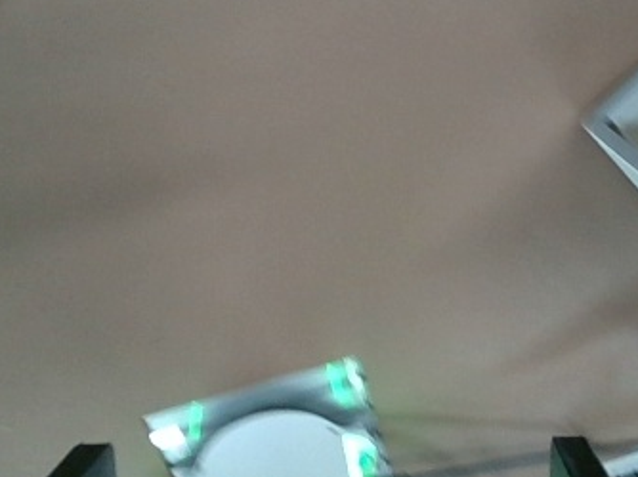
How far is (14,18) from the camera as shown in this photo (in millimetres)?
482

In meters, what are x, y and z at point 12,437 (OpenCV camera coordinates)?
(-0.259, 0.168, 0.667)

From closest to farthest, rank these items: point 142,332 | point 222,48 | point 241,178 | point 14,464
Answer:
point 222,48, point 241,178, point 142,332, point 14,464

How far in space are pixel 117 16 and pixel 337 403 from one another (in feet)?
1.289

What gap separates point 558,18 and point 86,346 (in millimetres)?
453

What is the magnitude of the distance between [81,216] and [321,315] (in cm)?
21.1

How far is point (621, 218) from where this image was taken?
2.068 feet

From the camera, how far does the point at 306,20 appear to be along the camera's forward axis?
0.504 metres

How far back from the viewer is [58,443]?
67.7cm

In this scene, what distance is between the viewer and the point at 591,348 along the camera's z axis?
706 millimetres

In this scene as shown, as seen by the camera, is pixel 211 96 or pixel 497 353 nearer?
pixel 211 96

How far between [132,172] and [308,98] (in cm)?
13.9

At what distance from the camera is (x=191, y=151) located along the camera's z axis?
546 millimetres

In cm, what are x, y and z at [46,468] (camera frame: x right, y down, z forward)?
(-23.8, 20.1, 69.0)

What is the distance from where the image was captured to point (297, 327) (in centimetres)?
64.5

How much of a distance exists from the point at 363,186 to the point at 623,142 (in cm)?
19.9

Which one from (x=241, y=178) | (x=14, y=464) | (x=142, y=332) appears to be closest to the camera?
(x=241, y=178)

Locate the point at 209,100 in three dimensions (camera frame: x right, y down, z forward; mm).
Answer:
(-77, -99, 527)

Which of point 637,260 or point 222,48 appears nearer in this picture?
point 222,48

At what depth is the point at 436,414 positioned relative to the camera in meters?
0.724

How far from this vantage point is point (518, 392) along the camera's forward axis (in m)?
0.724

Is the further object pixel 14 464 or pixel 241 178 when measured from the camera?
pixel 14 464

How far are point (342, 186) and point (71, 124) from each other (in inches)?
7.91
